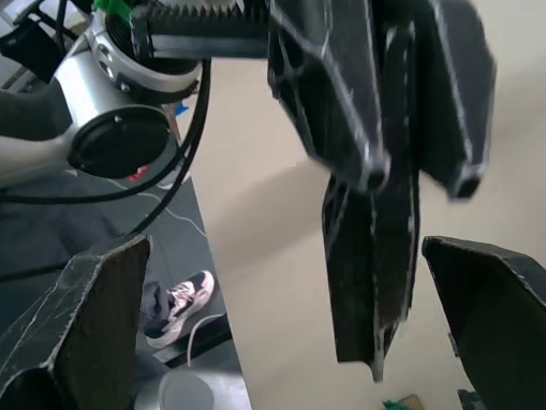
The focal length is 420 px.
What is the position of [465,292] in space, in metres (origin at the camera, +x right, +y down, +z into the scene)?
(0.039, 0.018, 0.086)

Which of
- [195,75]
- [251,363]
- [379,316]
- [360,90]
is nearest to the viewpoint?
[360,90]

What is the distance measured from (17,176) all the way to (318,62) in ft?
0.781

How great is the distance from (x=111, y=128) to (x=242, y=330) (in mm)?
181

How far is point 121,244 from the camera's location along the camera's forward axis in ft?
0.297

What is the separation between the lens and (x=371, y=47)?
6.6cm

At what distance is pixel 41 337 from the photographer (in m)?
0.060

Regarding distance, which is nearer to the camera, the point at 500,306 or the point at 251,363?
the point at 500,306

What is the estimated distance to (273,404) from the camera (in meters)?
0.284

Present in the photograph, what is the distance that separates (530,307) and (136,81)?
0.206m

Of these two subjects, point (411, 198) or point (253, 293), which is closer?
point (411, 198)

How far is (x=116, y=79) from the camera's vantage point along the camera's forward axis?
0.727 feet

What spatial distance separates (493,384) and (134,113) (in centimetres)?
21.2

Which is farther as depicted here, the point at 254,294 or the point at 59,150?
the point at 254,294

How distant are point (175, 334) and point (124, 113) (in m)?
0.925

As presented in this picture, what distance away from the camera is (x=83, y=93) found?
230mm

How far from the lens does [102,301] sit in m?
0.072

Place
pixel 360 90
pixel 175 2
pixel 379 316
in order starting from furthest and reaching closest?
pixel 175 2 → pixel 379 316 → pixel 360 90

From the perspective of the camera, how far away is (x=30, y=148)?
0.777ft

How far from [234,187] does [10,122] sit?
0.715ft

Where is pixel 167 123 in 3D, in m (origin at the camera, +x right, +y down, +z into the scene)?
(-0.063, -0.049, 0.252)

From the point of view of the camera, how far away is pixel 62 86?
0.238 metres

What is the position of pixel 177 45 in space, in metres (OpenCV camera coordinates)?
(-0.035, -0.059, 0.154)
